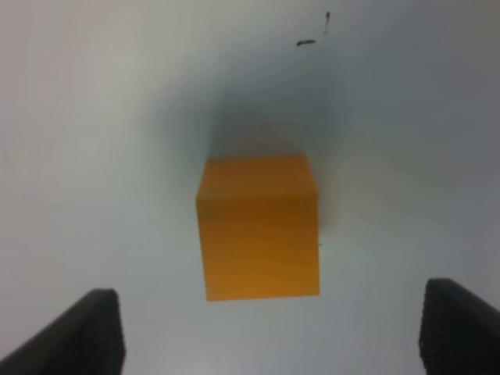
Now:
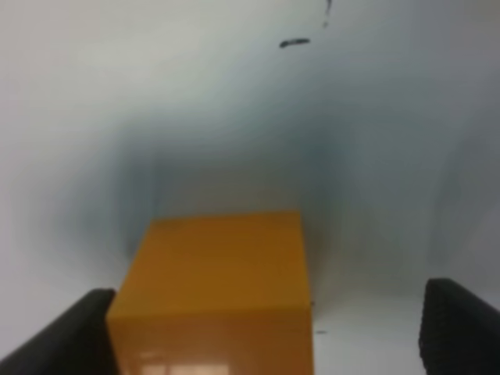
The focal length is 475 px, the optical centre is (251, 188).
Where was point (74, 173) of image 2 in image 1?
[159, 129]
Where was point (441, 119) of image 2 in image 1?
[399, 93]
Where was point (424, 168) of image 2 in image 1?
[389, 126]
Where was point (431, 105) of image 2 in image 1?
[393, 83]
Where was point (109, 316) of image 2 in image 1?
[196, 199]
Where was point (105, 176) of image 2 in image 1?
[179, 132]
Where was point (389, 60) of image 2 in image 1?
[365, 54]
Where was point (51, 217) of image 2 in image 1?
[140, 160]
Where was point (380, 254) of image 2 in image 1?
[362, 187]
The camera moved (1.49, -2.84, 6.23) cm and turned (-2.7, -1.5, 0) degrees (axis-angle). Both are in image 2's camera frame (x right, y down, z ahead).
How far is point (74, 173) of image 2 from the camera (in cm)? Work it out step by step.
In image 1: (159, 129)
Lens distortion: small
With the camera's turn undone = (159, 129) rotated by (2.7, 1.5, 0) degrees = (171, 106)
Shift in x = 171 - 74 = 97 px
Pixels from centre = 171 - 251 = -80 px
Depth = (focal length * move right - pixels from centre * move ahead) / shift = (475 * 1.49 - (-80) * 6.23) / 97 = (707.75 - (-498.4)) / 97 = 1206.15 / 97 = 12.4 cm
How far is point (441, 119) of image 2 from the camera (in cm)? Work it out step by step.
In image 1: (399, 93)
Lens distortion: small
With the camera's turn undone = (399, 93) rotated by (2.7, 1.5, 0) degrees = (414, 69)
Shift in y = 69 - 119 = -50 px
Pixels from centre = 69 - 188 = -119 px
Depth = (focal length * move down - pixels from centre * move ahead) / shift = (475 * (-2.84) - (-119) * 6.23) / (-50) = (-1349 - (-741.37)) / (-50) = -607.63 / (-50) = 12.2 cm
